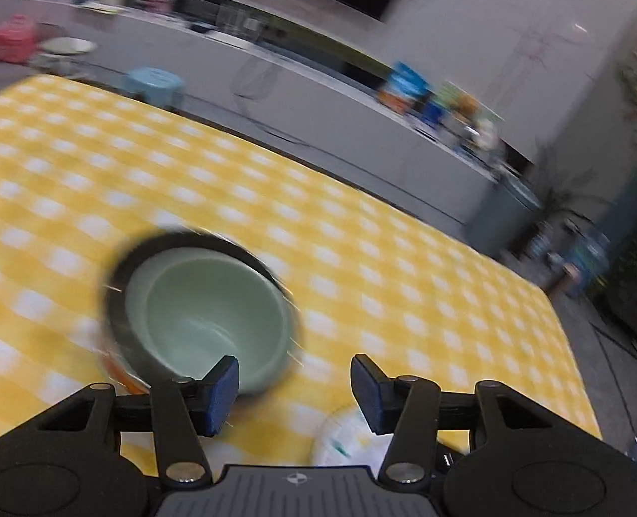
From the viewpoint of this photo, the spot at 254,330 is 22.8 cm away.
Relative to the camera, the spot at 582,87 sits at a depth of 149.2 cm.
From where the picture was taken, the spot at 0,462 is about 4.4 cm away.
